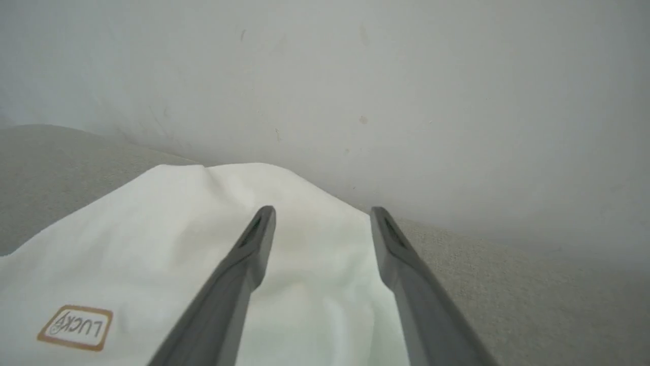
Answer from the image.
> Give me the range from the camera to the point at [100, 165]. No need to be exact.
32 centimetres from the camera.
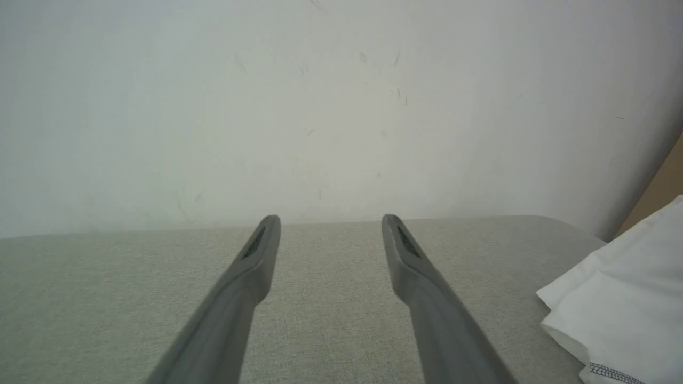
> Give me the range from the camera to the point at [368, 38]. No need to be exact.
44 centimetres from the camera.
